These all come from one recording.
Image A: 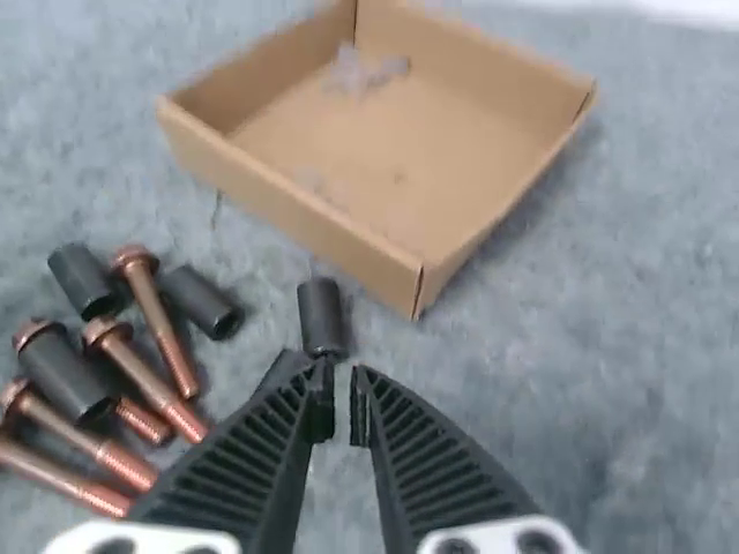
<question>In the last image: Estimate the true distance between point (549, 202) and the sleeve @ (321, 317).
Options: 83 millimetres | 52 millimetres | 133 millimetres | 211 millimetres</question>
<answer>133 millimetres</answer>
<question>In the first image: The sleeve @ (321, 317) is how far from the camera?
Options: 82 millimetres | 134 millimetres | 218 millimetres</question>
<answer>218 millimetres</answer>
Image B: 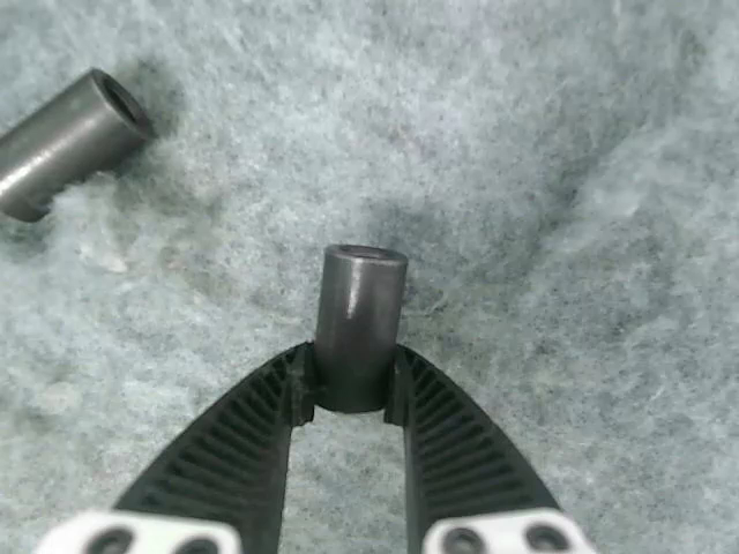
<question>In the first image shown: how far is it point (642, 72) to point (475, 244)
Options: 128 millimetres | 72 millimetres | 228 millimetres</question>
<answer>228 millimetres</answer>
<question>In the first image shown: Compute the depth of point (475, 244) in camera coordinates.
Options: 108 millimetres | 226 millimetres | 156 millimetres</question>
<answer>226 millimetres</answer>
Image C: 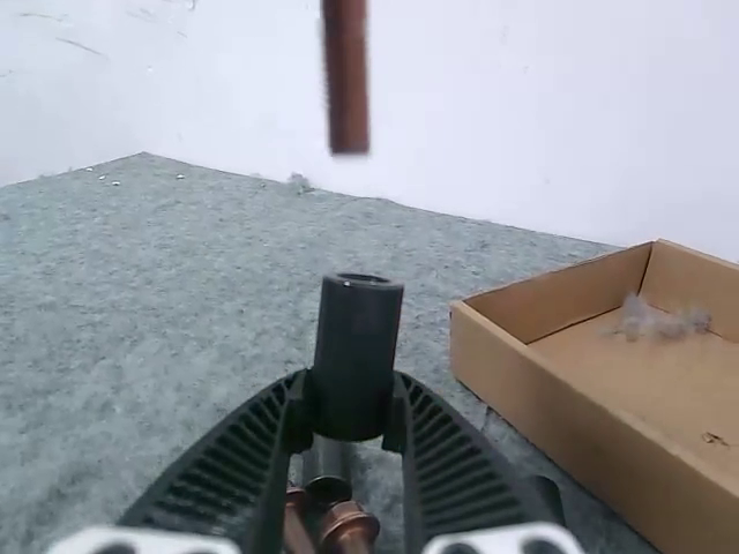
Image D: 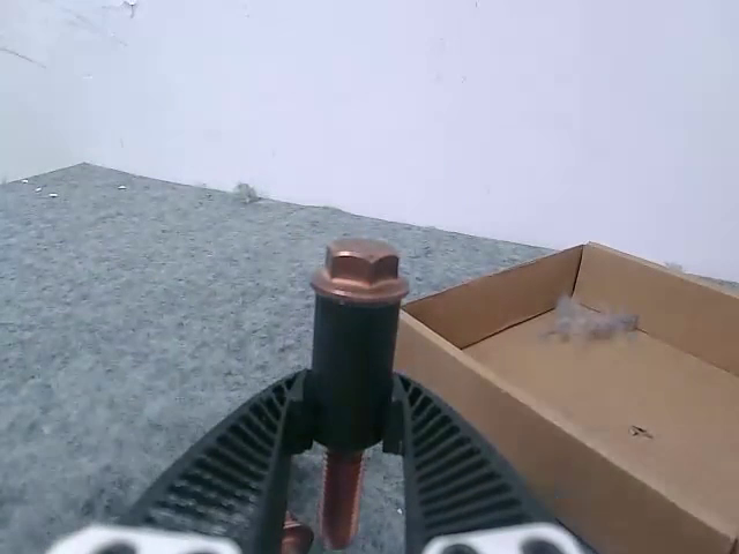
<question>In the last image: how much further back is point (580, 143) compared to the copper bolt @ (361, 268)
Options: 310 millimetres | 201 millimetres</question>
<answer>310 millimetres</answer>
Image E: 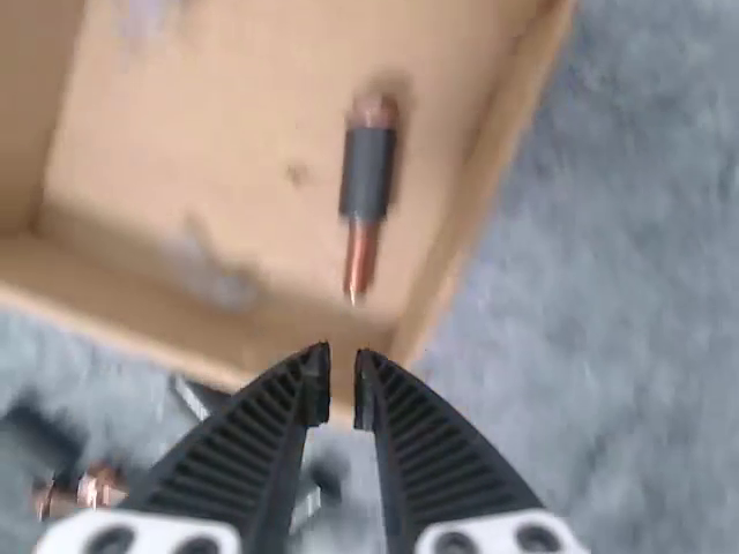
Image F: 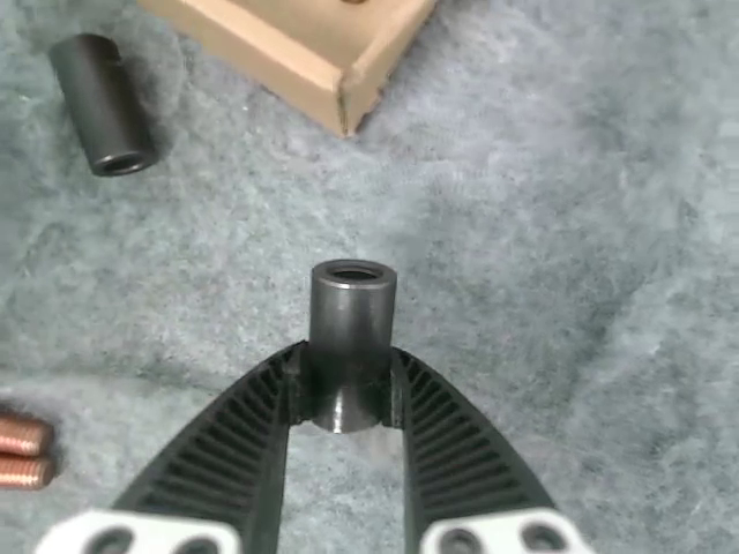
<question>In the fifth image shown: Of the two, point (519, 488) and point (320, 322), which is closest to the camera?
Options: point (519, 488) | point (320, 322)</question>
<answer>point (519, 488)</answer>
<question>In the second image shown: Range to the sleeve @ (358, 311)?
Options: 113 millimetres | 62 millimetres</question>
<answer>113 millimetres</answer>
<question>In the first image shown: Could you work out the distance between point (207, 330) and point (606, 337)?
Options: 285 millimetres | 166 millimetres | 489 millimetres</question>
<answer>166 millimetres</answer>
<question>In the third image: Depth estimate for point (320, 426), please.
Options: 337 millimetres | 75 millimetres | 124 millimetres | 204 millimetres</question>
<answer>124 millimetres</answer>
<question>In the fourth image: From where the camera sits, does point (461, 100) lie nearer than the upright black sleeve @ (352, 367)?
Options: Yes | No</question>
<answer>No</answer>
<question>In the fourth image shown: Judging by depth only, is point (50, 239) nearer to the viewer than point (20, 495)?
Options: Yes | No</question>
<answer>No</answer>
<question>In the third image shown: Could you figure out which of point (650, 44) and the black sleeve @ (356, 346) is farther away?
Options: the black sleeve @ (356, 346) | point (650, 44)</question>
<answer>point (650, 44)</answer>
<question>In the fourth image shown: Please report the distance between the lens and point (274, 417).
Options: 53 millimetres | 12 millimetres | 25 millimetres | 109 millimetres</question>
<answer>109 millimetres</answer>
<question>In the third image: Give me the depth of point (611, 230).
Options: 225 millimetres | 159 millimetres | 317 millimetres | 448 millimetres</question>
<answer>448 millimetres</answer>
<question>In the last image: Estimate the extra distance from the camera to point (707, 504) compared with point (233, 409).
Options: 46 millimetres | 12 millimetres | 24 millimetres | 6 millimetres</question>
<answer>46 millimetres</answer>
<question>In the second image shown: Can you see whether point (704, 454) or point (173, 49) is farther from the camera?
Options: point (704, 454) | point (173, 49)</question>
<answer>point (704, 454)</answer>
